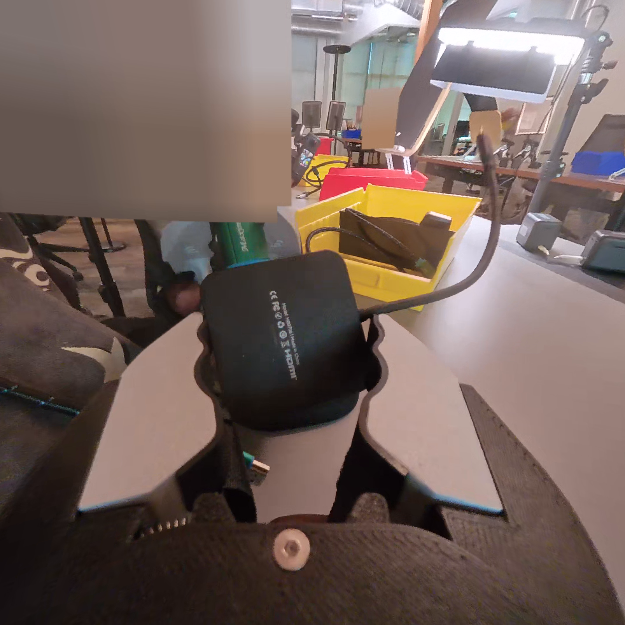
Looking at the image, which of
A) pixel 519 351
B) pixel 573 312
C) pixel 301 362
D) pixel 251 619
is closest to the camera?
pixel 251 619

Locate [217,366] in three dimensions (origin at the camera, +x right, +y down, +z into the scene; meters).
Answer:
(-0.036, 0.021, 0.116)

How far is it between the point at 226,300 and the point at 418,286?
0.33 metres

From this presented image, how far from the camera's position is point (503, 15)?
497.6 centimetres

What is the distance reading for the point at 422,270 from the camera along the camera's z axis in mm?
504

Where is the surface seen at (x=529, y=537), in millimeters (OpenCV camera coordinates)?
(38, 40, 56)

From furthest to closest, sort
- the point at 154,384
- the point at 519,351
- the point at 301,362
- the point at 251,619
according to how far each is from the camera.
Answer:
the point at 519,351 > the point at 301,362 > the point at 154,384 > the point at 251,619

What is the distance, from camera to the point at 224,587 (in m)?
0.04

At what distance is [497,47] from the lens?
71.9cm

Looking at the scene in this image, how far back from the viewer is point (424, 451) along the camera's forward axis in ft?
0.23

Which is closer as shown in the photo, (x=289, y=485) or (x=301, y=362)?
(x=301, y=362)

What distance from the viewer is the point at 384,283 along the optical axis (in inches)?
16.50

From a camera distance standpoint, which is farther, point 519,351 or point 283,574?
point 519,351

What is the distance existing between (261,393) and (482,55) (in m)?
0.92

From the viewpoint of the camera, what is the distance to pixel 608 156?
1.90 m

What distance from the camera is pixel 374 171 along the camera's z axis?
3.539ft

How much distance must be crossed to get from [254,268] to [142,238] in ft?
0.43

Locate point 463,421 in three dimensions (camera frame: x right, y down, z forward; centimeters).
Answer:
(3.7, 2.7, 7.9)

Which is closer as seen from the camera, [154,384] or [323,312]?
[154,384]

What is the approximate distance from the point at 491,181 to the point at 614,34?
6226mm

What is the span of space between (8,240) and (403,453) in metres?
0.28

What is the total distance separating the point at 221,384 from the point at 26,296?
0.14 meters

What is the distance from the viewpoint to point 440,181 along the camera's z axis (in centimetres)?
508.0
